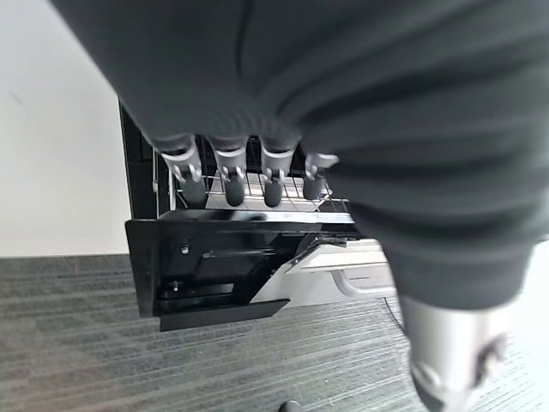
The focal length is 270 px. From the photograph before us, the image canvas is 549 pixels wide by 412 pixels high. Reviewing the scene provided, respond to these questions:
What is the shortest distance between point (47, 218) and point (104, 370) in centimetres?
34.7

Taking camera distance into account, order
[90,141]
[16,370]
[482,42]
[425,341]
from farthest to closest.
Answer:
[16,370]
[90,141]
[425,341]
[482,42]

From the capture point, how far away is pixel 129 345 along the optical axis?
608 millimetres

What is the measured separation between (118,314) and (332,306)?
569mm

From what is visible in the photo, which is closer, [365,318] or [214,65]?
[214,65]

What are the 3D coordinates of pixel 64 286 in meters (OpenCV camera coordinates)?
(-0.488, 0.146, 0.610)

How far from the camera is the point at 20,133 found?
1.243 feet

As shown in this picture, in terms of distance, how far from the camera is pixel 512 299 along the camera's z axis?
0.221ft

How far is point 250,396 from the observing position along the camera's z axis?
0.646m

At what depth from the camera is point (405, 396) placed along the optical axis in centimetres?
77.5

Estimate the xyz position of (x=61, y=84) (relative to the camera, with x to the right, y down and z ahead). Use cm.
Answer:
(-26.8, -16.8, 32.8)

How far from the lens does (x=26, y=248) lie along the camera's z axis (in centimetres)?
62.3

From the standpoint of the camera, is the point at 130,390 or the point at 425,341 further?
the point at 130,390

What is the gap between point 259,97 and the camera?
0.204ft

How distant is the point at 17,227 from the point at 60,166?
0.903ft

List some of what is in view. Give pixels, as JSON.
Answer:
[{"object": "black door panel", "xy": [224, 267]}]

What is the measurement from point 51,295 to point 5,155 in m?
0.333

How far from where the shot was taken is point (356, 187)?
0.210 feet
